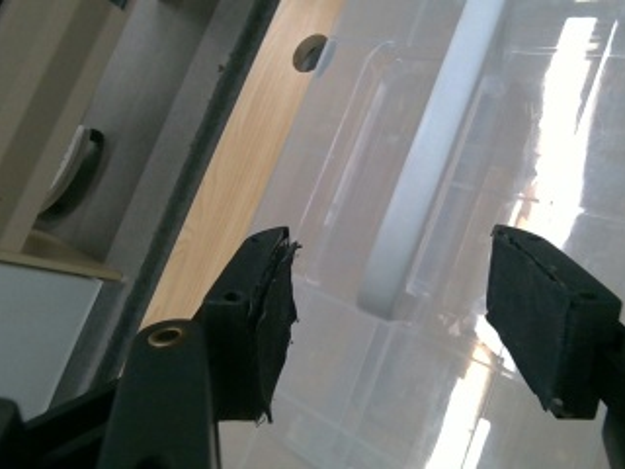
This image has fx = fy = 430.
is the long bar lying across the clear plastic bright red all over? No, it's pale grey-white.
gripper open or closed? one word Open
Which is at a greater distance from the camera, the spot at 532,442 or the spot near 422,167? the spot at 532,442
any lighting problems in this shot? Yes, there's strong glare reflecting off the clear plastic on the right side.
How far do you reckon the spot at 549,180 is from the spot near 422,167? 23.9 centimetres
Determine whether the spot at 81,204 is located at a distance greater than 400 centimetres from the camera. no
